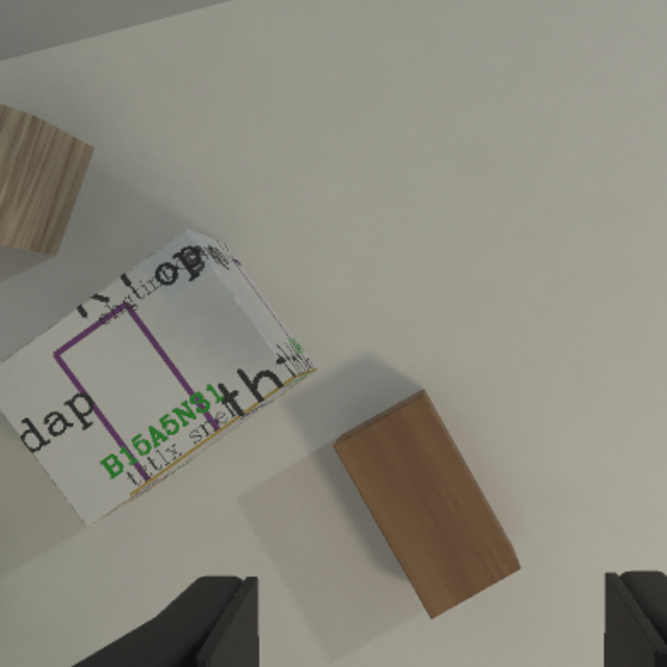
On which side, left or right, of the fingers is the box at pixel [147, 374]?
That's left.
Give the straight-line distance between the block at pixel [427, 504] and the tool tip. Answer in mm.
Approximately 118 mm.
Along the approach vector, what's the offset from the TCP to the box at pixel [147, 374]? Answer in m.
0.10 m along the approach axis.
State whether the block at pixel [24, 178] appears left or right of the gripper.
Left.
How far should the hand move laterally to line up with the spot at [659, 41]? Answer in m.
Roughly 0.08 m to the right for the spot at [659, 41].
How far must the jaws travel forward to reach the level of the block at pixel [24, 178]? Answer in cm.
Roughly 11 cm ahead of the tips.
